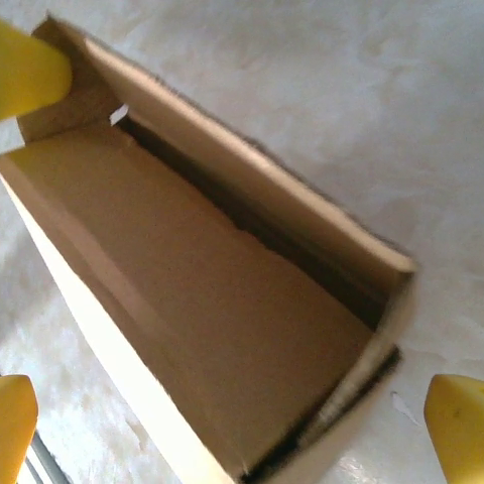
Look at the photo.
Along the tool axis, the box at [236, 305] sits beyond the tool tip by 19 millimetres.
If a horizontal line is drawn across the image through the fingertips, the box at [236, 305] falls above it.
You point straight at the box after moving 1 millimetre right and 13 millimetres up.
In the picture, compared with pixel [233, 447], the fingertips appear higher.
